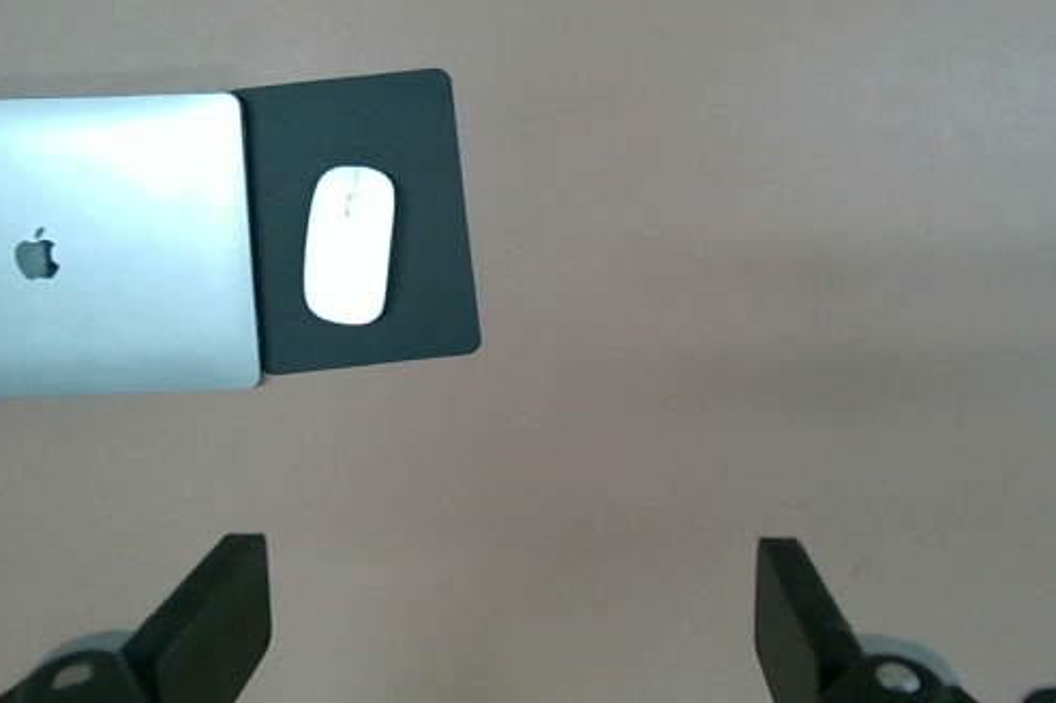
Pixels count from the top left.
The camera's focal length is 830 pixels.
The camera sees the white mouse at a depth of 0.587m.
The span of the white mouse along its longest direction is 0.112m.
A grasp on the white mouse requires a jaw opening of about 0.059m.
